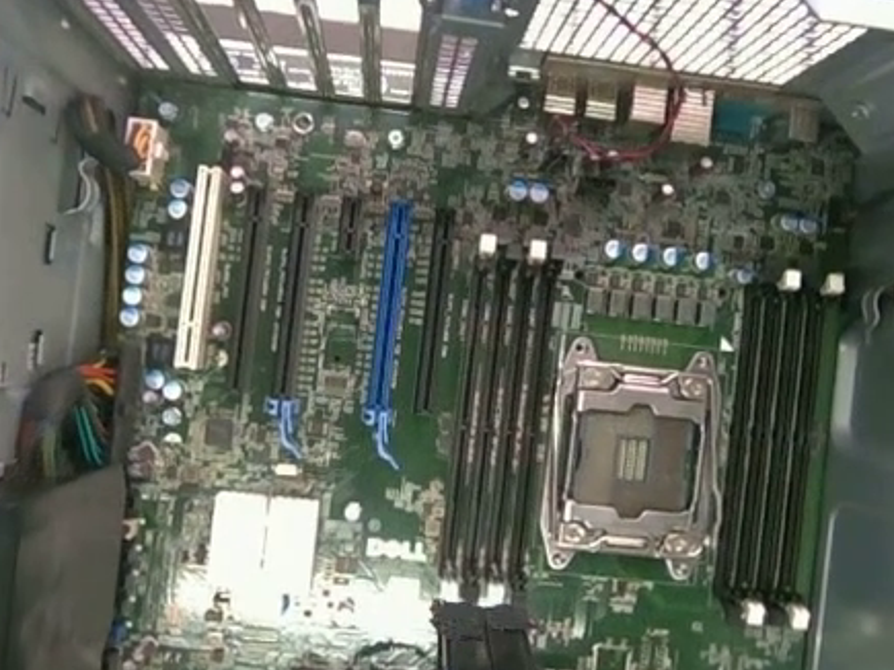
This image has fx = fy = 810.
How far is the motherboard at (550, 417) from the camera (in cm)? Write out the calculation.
Physical span ≈ 30.6 cm
Opposite edges: (140, 411), (825, 422)
Span in pixels = √((825 - 140)² + (422 - 411)²) = 685 px
Distance from the camera = focal length · physical span / span in pixels = 810 · 30.6 / 685 = 36.2 cm
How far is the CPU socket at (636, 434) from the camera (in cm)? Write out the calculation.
Physical span ≈ 8.2 cm
Opposite edges: (626, 553), (642, 369)
Span in pixels = √((642 - 626)² + (553 - 369)²) = 185 px
Distance from the camera = focal length · physical span / span in pixels = 810 · 8.2 / 185 = 35.9 cm
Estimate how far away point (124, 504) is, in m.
0.324
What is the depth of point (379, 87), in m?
0.334
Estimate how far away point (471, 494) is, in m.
0.357
